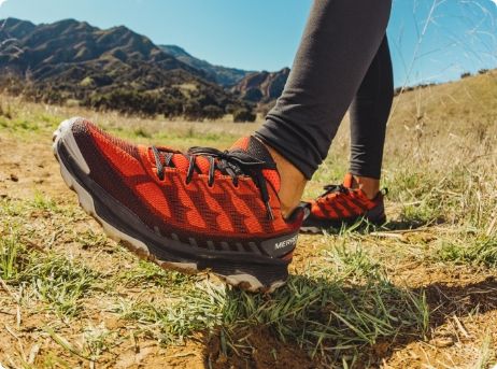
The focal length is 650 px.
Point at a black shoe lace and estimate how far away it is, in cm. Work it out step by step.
Position in the image: (223, 165)
Edge pixels: (152, 151), (265, 178)
Span in pixels = √((265 − 152)² + (178 − 151)²) = 116 px
True span ≈ 12.7 cm
Distance from the camera = focal length × true span ÷ span in pixels = 650 × 12.7 ÷ 116 = 71.2 cm
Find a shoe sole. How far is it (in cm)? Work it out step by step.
Position in the image: (141, 247)
Edge pixels: (53, 148), (272, 291)
Span in pixels = √((272 − 53)² + (291 − 148)²) = 262 px
True span ≈ 26.6 cm
Distance from the camera = focal length × true span ÷ span in pixels = 650 × 26.6 ÷ 262 = 66.0 cm
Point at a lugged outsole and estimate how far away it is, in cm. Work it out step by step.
Position in the image: (131, 241)
Edge pixels: (52, 146), (269, 293)
Span in pixels = √((269 − 52)² + (293 − 146)²) = 262 px
True span ≈ 26.6 cm
Distance from the camera = focal length × true span ÷ span in pixels = 650 × 26.6 ÷ 262 = 66.0 cm
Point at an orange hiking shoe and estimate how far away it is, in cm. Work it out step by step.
Position in the image: (185, 202)
Edge pixels: (54, 151), (295, 245)
Span in pixels = √((295 − 54)² + (245 − 151)²) = 259 px
True span ≈ 27.3 cm
Distance from the camera = focal length × true span ÷ span in pixels = 650 × 27.3 ÷ 259 = 68.5 cm
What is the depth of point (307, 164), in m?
0.716
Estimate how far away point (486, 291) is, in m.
0.736
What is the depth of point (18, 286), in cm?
73.6
